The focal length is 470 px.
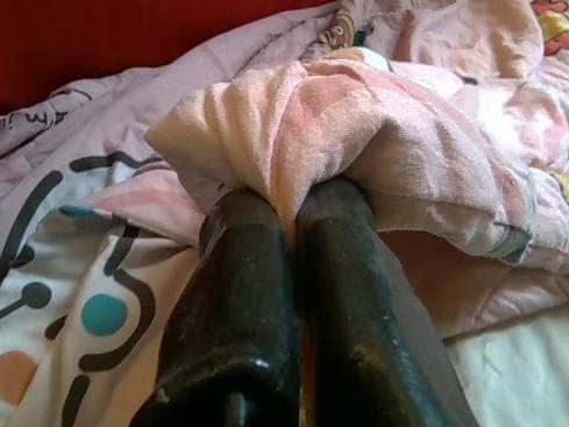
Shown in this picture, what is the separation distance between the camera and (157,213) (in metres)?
0.335

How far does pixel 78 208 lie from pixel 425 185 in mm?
288

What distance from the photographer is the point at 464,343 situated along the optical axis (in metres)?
0.319

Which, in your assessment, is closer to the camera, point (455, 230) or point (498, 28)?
point (455, 230)

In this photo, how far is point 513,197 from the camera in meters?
0.124

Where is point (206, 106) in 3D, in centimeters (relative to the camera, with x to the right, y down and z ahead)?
(-1.7, -2.2, 9.7)

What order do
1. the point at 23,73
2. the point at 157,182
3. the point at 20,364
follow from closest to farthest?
the point at 20,364
the point at 157,182
the point at 23,73

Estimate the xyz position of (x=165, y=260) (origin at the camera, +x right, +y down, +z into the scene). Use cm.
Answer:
(-8.5, 3.3, 32.9)

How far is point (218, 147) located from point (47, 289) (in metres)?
0.278

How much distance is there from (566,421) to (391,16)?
47.1 centimetres

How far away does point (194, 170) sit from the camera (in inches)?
3.96

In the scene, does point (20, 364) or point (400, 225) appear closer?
point (400, 225)

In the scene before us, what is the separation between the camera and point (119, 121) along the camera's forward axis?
39.4cm

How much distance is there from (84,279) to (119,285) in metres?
0.023

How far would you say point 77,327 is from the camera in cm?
29.6

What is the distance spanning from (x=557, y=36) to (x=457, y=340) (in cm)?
43.3

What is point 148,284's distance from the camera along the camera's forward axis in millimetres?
321

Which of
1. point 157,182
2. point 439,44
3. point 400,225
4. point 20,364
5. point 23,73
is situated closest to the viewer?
point 400,225

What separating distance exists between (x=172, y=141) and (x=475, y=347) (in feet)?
0.933

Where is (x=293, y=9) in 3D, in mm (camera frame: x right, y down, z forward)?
(11, -270, 606)

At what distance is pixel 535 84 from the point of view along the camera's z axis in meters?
0.390

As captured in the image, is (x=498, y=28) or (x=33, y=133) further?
(x=498, y=28)

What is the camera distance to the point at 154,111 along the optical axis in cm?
40.9
